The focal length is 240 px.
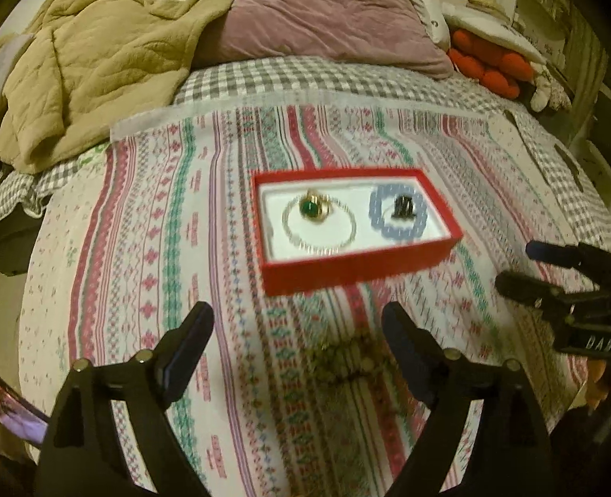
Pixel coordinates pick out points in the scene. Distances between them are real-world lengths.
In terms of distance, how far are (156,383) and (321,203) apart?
0.565ft

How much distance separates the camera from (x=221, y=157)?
0.951ft

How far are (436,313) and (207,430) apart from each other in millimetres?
227

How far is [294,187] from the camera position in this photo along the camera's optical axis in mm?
217

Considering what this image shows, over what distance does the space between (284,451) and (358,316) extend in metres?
0.128

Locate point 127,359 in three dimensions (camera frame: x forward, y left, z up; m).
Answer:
(0.160, 0.159, -0.103)

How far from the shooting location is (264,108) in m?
0.325

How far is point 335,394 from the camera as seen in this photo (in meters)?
0.166

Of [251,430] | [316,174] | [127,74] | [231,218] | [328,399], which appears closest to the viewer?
[251,430]

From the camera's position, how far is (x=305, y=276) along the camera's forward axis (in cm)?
18.0

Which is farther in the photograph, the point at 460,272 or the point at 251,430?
the point at 460,272

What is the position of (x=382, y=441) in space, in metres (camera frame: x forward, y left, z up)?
(0.143, -0.063, -0.154)

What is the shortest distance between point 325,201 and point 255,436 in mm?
200

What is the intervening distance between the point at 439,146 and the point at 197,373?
0.451 metres

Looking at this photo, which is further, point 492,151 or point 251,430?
point 492,151

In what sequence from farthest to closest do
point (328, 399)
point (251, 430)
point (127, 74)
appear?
1. point (127, 74)
2. point (328, 399)
3. point (251, 430)

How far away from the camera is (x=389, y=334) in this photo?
0.326 feet

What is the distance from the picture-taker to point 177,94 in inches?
12.88

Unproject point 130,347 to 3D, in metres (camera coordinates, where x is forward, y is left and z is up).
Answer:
(0.165, 0.157, -0.092)

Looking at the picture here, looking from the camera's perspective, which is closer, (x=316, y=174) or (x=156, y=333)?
(x=156, y=333)

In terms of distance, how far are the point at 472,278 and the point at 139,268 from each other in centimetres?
35.5

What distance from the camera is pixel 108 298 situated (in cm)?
19.4

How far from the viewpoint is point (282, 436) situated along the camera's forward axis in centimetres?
14.1
